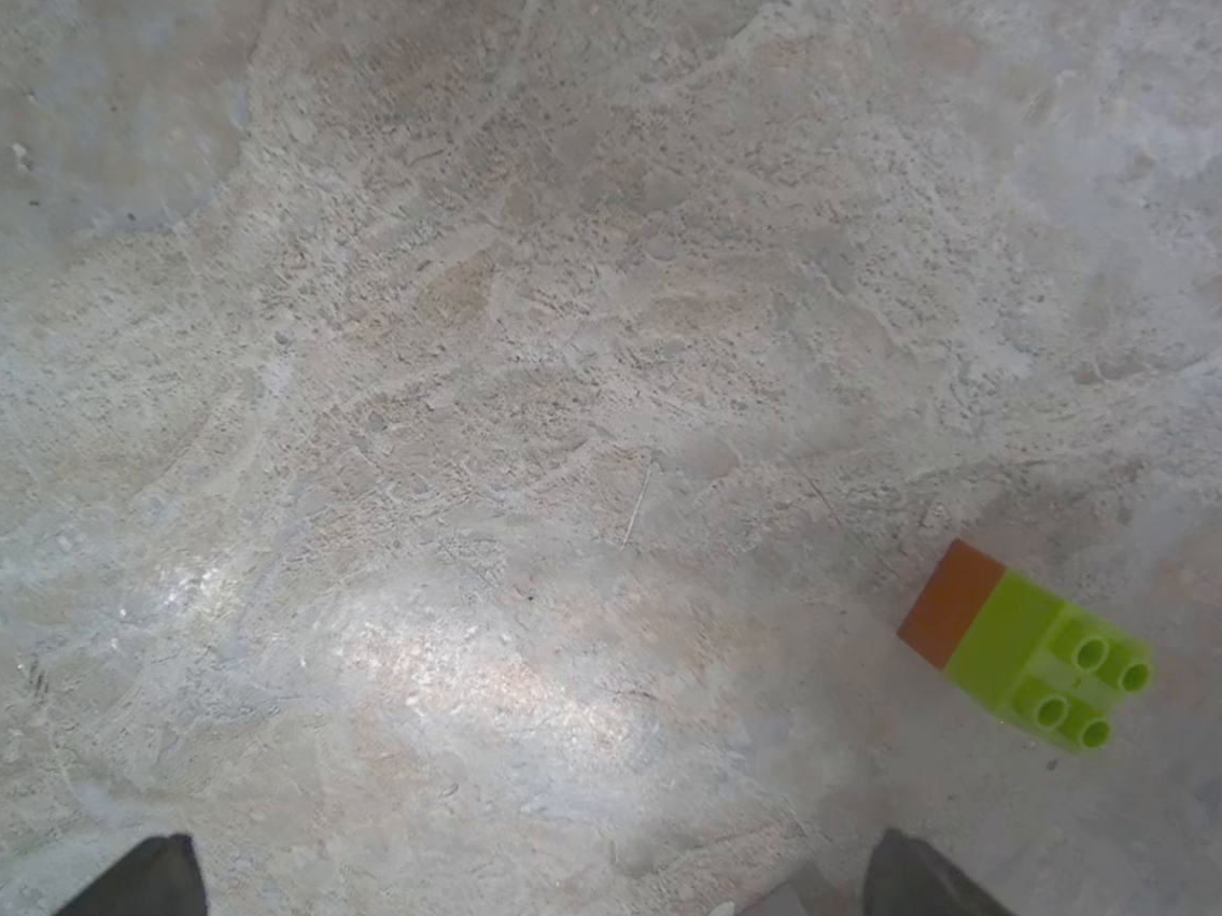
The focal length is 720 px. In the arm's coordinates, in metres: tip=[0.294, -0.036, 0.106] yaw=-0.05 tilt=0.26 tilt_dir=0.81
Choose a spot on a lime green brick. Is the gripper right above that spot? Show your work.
Lime green brick: pixel (1041, 662)
Spot straight below the gripper: (472, 566)
Gap right in the image ≈ 0.137 m
Gap up in the image ≈ -0.020 m
Image right, in the arm's axes = (cos(yaw), sin(yaw)) = (cos(-0.05), sin(-0.05)) = (0.999, -0.050)
Image up, in the arm's axes = (-sin(yaw), cos(yaw)) = (0.050, 0.999)
Move = gap right * image right + gap up * image up = 0.137 * (0.999, -0.050) + (-0.020) * (0.050, 0.999) = (0.136, -0.027) m
New position = tip + move = (0.294, -0.036) + (0.136, -0.027) = (0.430, -0.063) m
Distance to move = sqrt(0.136^2 + (-0.027)^2) = 0.139 m
Lined up (within 0.02 m)? 0.139 >= 0.02, so no
